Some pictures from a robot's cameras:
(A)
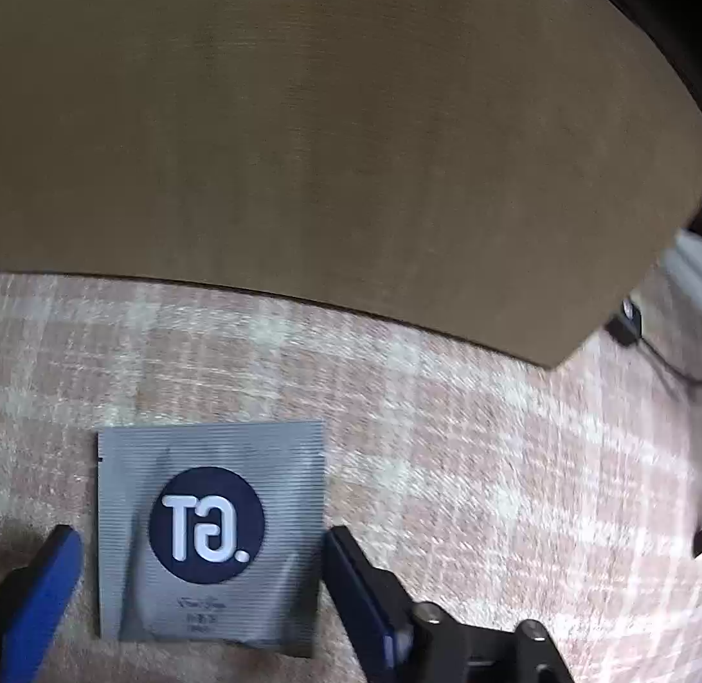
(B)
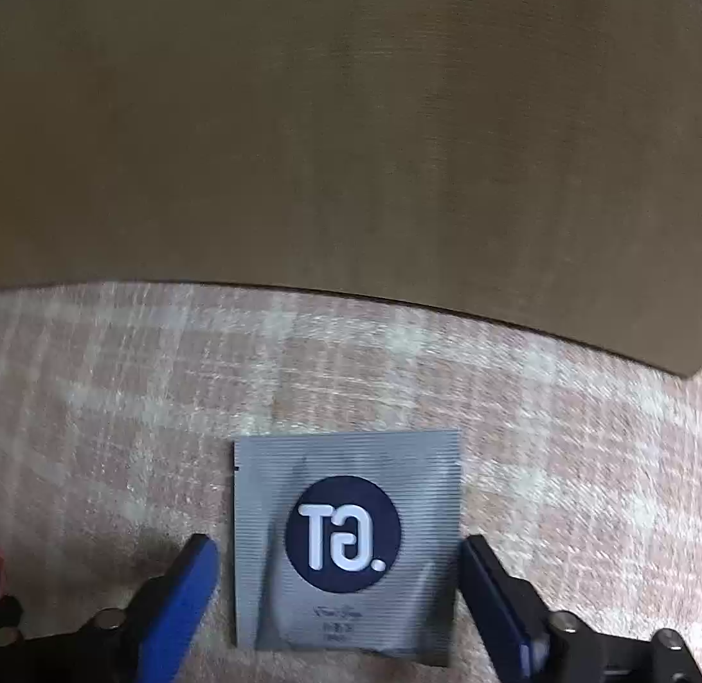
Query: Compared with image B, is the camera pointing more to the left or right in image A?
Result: right
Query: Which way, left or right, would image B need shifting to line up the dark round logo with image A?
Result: left
